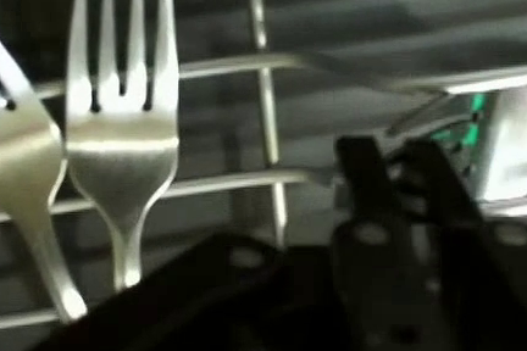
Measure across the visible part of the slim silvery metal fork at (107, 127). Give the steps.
True span ≈ 2.6 cm
Opposite edges: (66, 127), (176, 127)
Span in pixels = 176 - 66 = 110 px
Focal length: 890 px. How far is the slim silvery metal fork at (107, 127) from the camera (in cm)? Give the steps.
Distance from the camera = focal length · true span / span in pixels = 890 · 2.6 / 110 = 21.0 cm
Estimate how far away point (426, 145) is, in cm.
16.1
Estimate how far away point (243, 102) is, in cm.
22.7
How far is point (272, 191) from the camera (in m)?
0.235
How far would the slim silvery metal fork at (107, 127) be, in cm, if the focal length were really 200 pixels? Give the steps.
Distance from the camera = focal length · true span / span in pixels = 200 · 2.6 / 110 = 4.7 cm
